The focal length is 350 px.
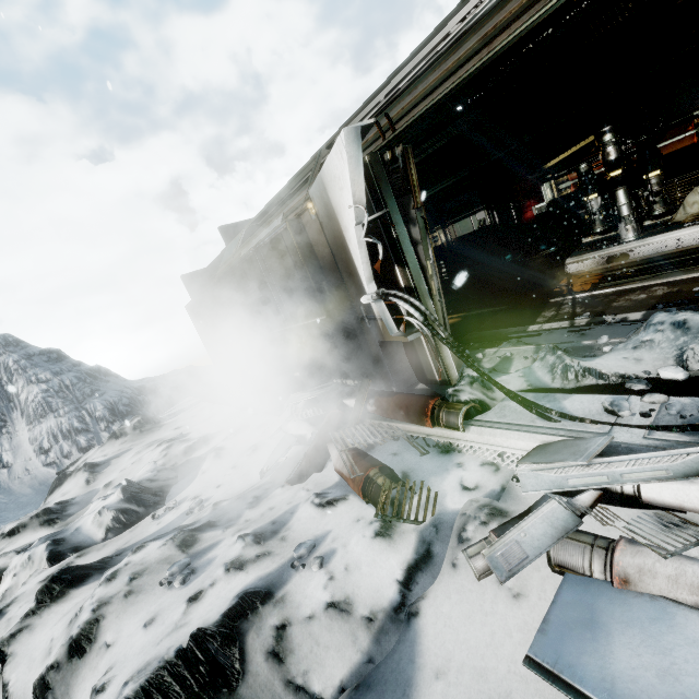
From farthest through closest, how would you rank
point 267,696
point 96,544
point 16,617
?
point 96,544, point 16,617, point 267,696

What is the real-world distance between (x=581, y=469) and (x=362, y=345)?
3.52 m

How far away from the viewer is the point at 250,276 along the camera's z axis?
6559mm

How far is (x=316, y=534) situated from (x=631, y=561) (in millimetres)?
2070

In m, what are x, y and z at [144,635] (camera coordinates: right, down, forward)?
(-1.34, 1.87, 2.29)

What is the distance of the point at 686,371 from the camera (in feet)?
8.45

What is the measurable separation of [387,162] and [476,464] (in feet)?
10.3

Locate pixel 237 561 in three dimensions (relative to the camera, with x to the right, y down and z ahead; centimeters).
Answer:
(-85, 161, 265)

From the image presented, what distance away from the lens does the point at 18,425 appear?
1084 cm

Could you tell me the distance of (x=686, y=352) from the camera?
8.84 ft

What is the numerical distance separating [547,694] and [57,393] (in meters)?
14.4

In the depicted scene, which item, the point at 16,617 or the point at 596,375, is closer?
the point at 596,375

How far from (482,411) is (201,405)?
923 centimetres

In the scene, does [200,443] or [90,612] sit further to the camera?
[200,443]

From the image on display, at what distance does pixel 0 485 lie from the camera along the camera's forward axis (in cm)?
955

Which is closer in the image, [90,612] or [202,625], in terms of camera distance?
[202,625]

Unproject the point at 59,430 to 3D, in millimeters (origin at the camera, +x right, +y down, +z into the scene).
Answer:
(-8744, 2454, 10539)

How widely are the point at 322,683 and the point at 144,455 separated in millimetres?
6820

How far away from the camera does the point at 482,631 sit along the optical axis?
191 centimetres

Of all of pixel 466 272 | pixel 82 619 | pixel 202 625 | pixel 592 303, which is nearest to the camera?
pixel 202 625

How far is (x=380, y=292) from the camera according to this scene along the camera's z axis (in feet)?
12.1

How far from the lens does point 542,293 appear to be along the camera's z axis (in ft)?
25.1

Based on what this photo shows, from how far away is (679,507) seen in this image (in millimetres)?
1833
